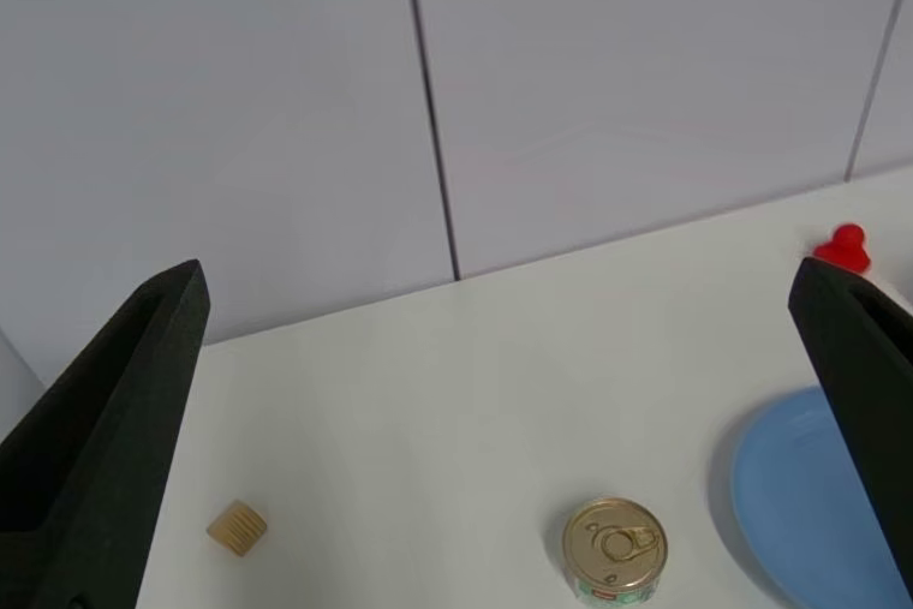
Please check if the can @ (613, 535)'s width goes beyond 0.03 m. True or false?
True
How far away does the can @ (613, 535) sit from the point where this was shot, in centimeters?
49.4 cm
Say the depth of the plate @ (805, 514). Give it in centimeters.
51.9 cm
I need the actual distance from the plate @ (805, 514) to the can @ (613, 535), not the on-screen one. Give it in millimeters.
137 mm
